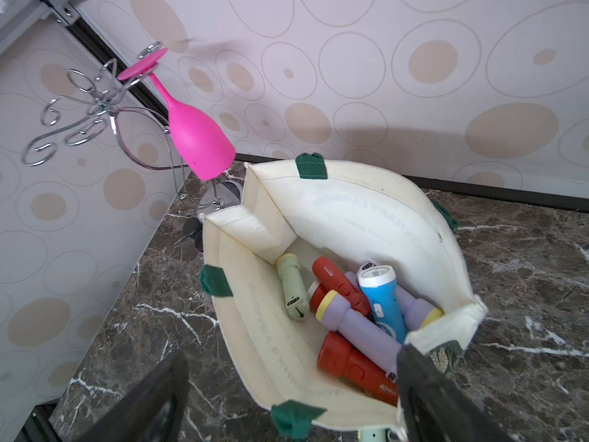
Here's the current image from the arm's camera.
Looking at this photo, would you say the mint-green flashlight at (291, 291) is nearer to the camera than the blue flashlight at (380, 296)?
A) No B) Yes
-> A) No
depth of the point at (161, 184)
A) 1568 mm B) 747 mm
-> B) 747 mm
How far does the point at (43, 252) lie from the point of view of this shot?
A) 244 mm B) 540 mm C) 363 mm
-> B) 540 mm
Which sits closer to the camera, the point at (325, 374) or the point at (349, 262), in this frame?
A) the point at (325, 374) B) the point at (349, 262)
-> A) the point at (325, 374)
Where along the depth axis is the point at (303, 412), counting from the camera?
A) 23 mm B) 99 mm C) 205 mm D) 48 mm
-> C) 205 mm
